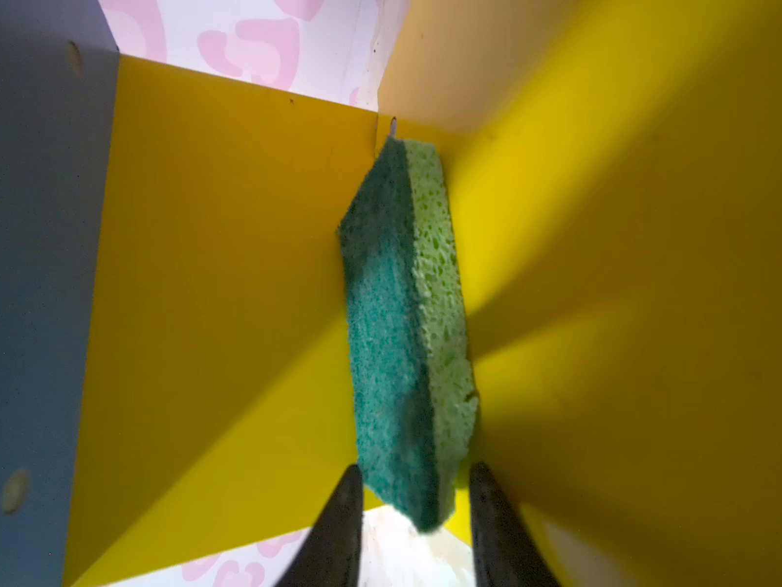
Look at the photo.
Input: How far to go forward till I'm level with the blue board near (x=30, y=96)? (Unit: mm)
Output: About 46 mm
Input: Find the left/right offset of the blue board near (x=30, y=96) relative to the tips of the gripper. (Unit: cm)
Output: Left 10.7 cm
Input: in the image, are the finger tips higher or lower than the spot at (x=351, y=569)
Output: Higher
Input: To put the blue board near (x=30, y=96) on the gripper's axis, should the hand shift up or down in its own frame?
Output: Up
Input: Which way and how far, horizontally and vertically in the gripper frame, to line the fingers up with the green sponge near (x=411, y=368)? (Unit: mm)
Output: Right 1 mm; up 27 mm
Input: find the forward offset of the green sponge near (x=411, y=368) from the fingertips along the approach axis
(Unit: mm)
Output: About 15 mm
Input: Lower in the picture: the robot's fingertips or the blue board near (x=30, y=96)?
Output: The robot's fingertips
